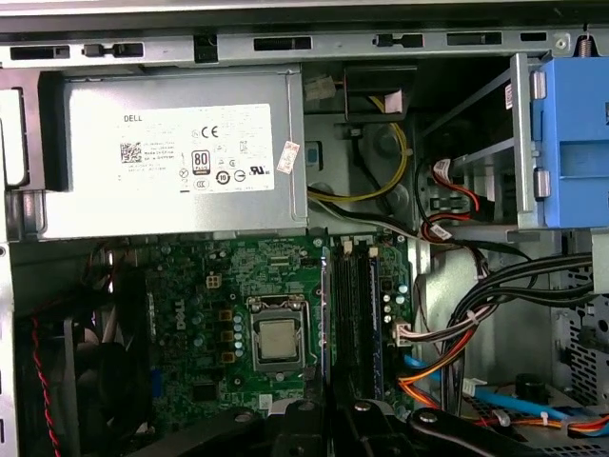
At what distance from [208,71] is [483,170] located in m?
0.22

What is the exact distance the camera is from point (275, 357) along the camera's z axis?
32.6cm

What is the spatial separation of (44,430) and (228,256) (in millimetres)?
176

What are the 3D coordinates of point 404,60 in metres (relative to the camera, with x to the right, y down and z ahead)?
(0.050, -0.085, 0.184)

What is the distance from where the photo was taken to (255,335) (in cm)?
32.4

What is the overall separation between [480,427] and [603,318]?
29.2cm

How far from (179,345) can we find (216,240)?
97mm

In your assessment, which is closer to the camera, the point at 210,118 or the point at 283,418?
the point at 283,418

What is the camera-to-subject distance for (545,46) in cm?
18.1

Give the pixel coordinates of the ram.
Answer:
[326,314]

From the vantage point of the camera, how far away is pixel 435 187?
337 mm

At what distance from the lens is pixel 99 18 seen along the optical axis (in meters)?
0.17

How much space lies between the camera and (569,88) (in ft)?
0.58

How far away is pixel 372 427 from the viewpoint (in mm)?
93

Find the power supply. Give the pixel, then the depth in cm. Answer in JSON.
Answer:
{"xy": [170, 156], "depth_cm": 18.5}

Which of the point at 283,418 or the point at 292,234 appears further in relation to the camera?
the point at 292,234

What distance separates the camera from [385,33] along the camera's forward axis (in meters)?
0.18

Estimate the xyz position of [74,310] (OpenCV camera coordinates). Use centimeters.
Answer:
(-12.1, 4.1, 19.9)
